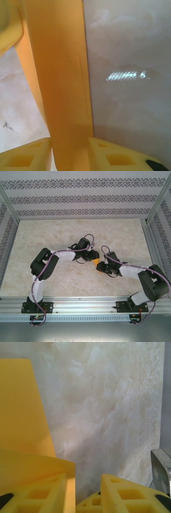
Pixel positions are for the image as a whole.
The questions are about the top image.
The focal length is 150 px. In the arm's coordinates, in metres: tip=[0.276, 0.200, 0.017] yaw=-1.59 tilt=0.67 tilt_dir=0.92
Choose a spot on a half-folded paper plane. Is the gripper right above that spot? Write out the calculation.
Half-folded paper plane: pixel (62, 90)
Spot straight below the gripper: (70, 144)
Error right in the picture: about -0.001 m
Error up in the picture: about 0.035 m
Picture right, in the arm's axes = (cos(yaw), sin(yaw)) = (cos(-1.59), sin(-1.59)) = (-0.019, -1.000)
Picture up, in the arm's axes = (-sin(yaw), cos(yaw)) = (1.000, -0.019)
Move = error right * picture right + error up * picture up = -0.001 * (-0.019, -1.000) + 0.035 * (1.000, -0.019) = (0.035, 0.000) m
Goal = tip + move = (0.276, 0.200) + (0.035, 0.000) = (0.311, 0.200) m
Length of the move = sqrt(0.035^2 + 0.000^2) = 0.035 m
Lined up (within 0.02 m)? 0.035 >= 0.02, so no
